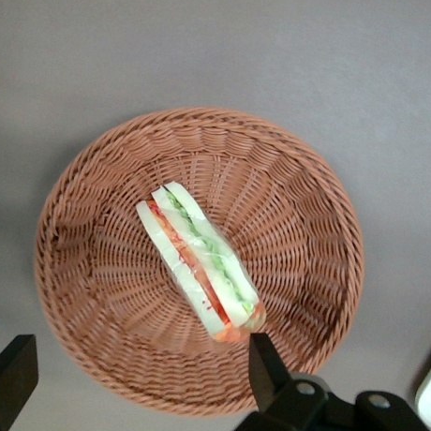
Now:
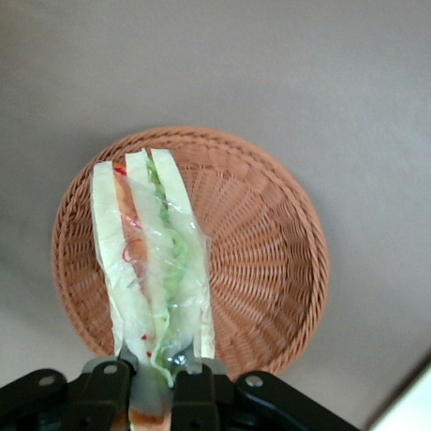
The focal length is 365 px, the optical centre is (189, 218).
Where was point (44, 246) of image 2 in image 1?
[23, 283]
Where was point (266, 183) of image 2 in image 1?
[275, 158]
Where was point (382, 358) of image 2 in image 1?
[419, 317]
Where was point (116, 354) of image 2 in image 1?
on the gripper
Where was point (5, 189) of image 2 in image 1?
out of view
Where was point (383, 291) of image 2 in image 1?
[410, 248]
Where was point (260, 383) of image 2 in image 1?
on the gripper
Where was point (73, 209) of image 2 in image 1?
[54, 233]
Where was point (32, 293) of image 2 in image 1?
hidden
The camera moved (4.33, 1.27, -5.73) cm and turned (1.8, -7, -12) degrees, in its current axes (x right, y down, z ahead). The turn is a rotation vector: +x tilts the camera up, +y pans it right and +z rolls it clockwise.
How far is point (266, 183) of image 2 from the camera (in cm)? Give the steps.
Same point in image 1: (275, 158)
Lens distortion: small
With the camera's turn undone = (275, 158) rotated by (-1.8, 7, 12) degrees = (333, 192)
Disparity in x = 333 − 266 = 67 px
Pixels from centre = 333 − 189 = 144 px
Depth = (focal length × move right − pixels from centre × move ahead) / disparity = (365 × 4.33 − 144 × (-5.73)) / 67 = (1580.45 − (-825.12)) / 67 = 2405.57 / 67 = 35.9 cm
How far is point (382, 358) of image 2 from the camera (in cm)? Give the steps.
Same point in image 1: (419, 317)
Lens distortion: small
With the camera's turn undone = (419, 317) rotated by (-1.8, 7, 12) degrees = (459, 394)
Disparity in x = 459 − 382 = 77 px
Pixels from centre = 459 − 189 = 270 px
Depth = (focal length × move right − pixels from centre × move ahead) / disparity = (365 × 4.33 − 270 × (-5.73)) / 77 = (1580.45 − (-1547.1)) / 77 = 3127.55 / 77 = 40.6 cm
